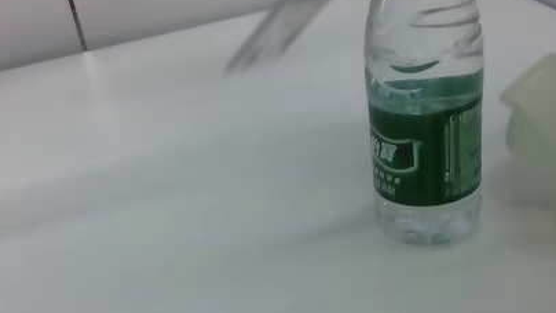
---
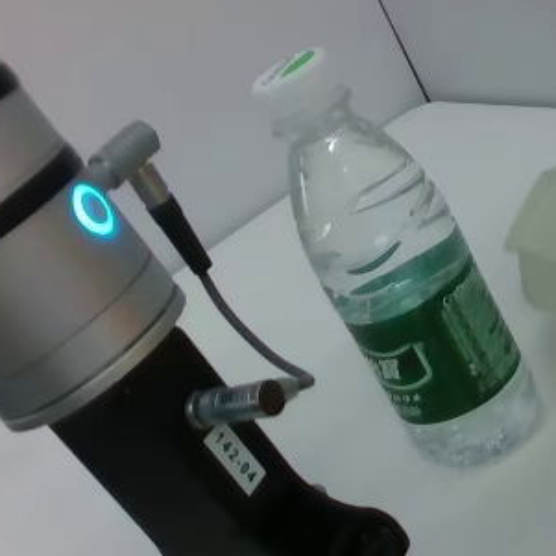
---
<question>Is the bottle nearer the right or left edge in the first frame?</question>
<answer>Right</answer>
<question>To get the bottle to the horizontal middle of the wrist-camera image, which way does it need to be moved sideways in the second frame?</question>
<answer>Left</answer>
